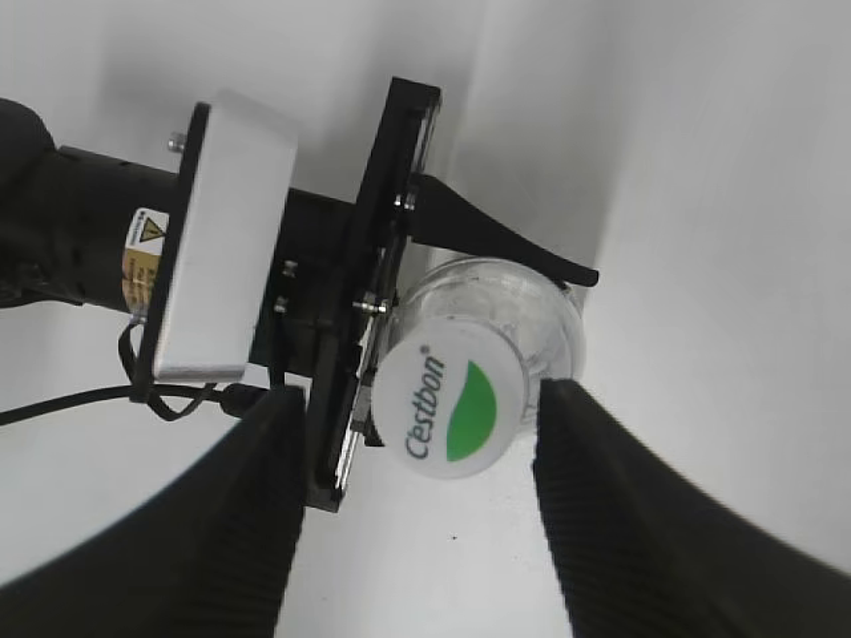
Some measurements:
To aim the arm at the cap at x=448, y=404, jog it 5 millimeters right and 1 millimeter up.
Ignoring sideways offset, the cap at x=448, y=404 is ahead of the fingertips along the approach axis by 7 millimeters.
